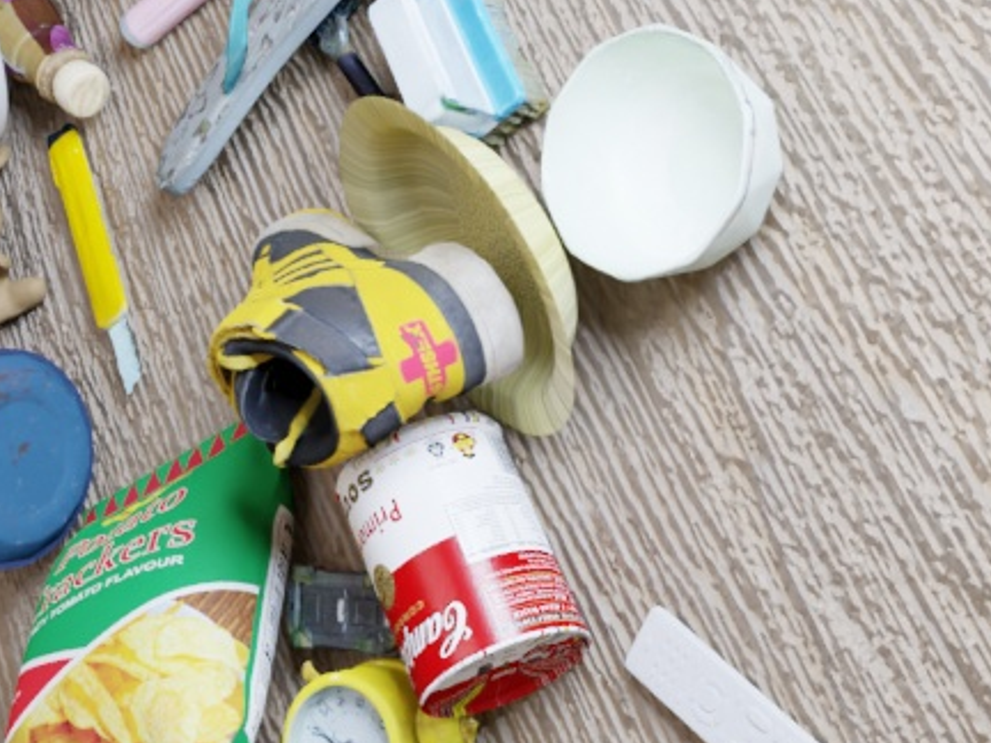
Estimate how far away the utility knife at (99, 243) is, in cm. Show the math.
Opposite edges: (59, 129), (135, 388)
Real span parallel to the image plane ≈ 16.6 cm
Span in pixels = √((135 - 59)² + (388 - 129)²) = 270 px
Focal length ≈ 2100 px
Distance = focal length × real span / span in pixels = 2100 × 16.6 / 270 = 129.1 cm
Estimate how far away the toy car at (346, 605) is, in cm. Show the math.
Opposite edges: (285, 636), (392, 636)
Real span parallel to the image plane ≈ 5.5 cm
Span in pixels = 392 - 285 = 107 px
Distance = focal length × real span / span in pixels = 2100 × 5.5 / 107 = 107.9 cm
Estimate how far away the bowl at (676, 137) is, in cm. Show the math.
Opposite edges: (658, 24), (658, 279)
Real span parallel to the image plane ≈ 11.8 cm
Span in pixels = 279 - 24 = 255 px
Distance = focal length × real span / span in pixels = 2100 × 11.8 / 255 = 97.2 cm
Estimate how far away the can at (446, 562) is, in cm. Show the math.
Opposite edges: (402, 429), (518, 700)
Real span parallel to the image plane ≈ 14.0 cm
Span in pixels = √((518 - 402)² + (700 - 429)²) = 295 px
Distance = focal length × real span / span in pixels = 2100 × 14.0 / 295 = 99.7 cm
